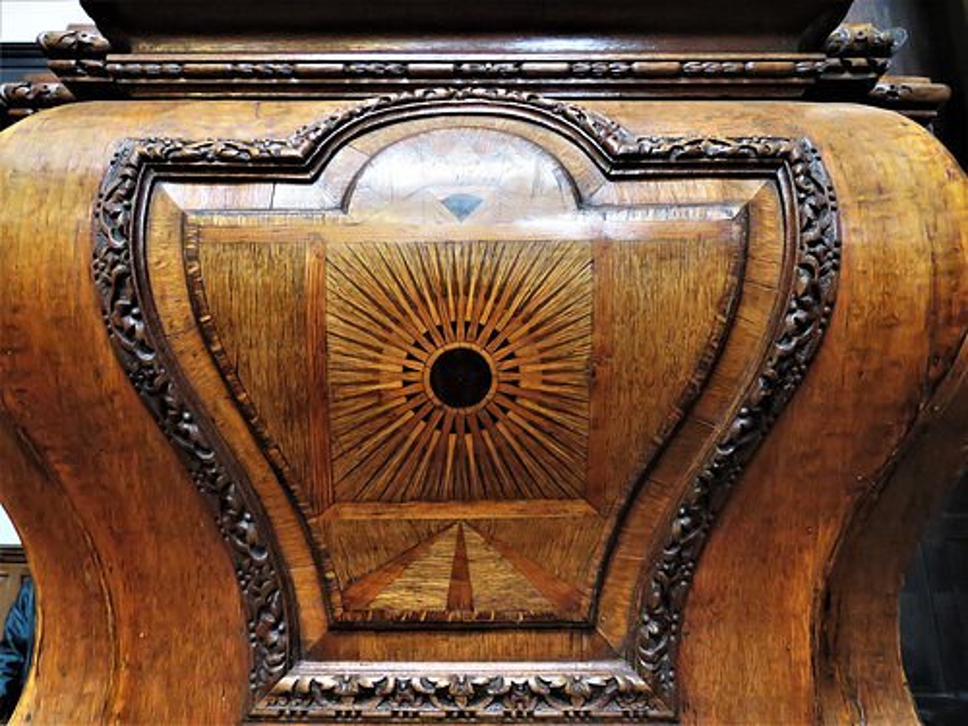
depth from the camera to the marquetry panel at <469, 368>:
640mm.
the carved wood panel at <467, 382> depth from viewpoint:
641mm.
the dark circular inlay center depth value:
640mm.
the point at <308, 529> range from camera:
658mm.
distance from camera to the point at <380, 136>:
675mm.
